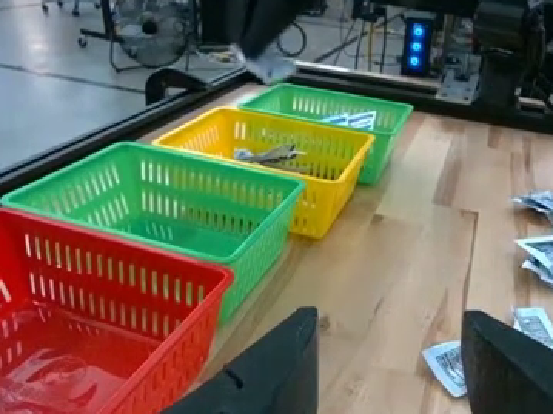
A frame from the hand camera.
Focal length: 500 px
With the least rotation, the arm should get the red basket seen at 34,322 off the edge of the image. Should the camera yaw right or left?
right
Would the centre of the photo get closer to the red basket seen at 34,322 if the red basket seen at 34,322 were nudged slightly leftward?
no
